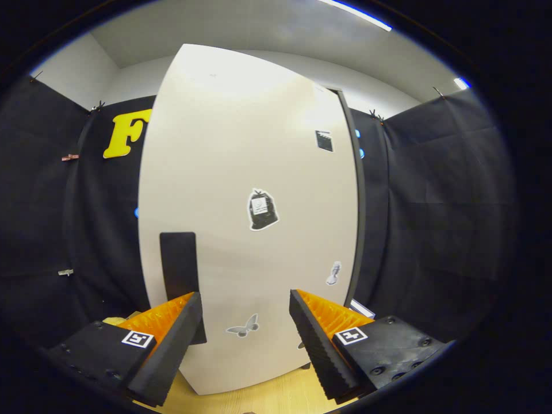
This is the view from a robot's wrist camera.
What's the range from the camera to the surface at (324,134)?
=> 30.8 cm
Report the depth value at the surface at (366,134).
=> 99.7 cm
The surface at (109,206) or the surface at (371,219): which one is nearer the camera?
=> the surface at (109,206)
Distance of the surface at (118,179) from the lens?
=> 62.6 cm
